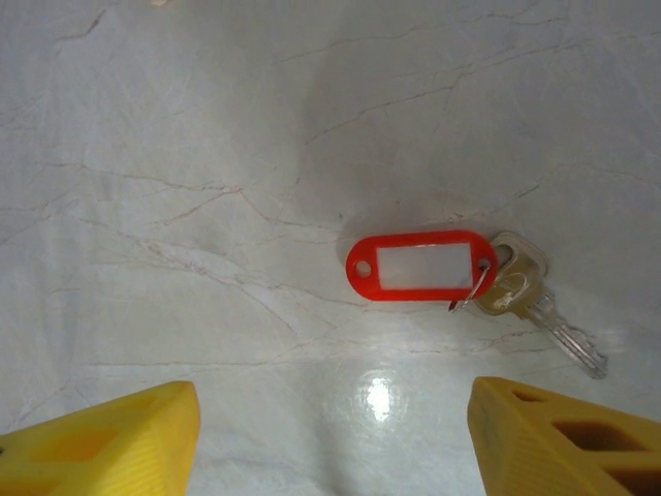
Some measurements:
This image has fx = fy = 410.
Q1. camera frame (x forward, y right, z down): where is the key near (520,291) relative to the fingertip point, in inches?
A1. 1.3, 2.3, -0.9

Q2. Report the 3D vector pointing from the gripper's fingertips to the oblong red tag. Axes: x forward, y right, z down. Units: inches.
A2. 1.6, 1.2, -1.2

